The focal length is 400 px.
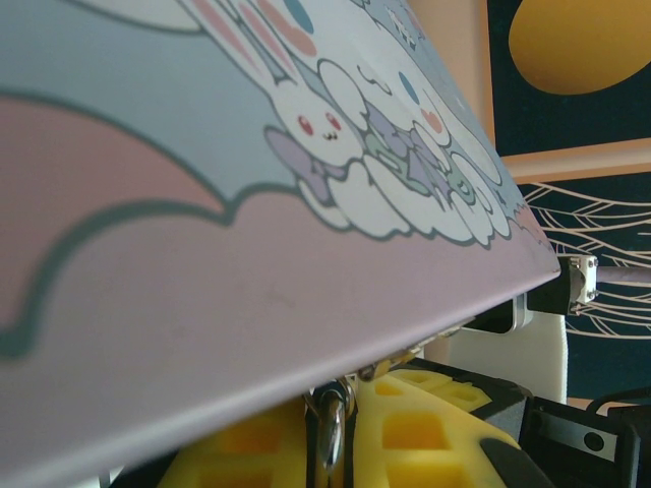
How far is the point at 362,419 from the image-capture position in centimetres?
6.9

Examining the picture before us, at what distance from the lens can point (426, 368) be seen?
0.549ft

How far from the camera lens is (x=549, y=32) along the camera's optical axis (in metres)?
0.532

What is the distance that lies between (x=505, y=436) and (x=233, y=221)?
0.180 ft

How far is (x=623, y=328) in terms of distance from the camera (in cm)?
53.2

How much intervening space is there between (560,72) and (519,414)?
552 millimetres

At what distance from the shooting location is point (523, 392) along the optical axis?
142mm

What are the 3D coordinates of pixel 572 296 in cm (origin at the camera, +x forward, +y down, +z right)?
(16.6, 2.1, 10.3)

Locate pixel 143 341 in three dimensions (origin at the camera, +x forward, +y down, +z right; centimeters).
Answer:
(3.7, 0.9, -1.7)

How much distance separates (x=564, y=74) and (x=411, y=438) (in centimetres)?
61.0

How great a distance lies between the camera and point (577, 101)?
20.75 inches

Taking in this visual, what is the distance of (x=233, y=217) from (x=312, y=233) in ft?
0.042

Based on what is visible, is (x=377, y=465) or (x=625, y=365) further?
(x=625, y=365)

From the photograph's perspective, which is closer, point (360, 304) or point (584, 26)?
point (360, 304)

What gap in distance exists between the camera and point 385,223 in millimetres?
73

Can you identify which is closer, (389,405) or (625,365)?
(389,405)

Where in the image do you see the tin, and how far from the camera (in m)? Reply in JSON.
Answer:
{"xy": [255, 203], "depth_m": 0.053}

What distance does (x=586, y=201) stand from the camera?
535 millimetres
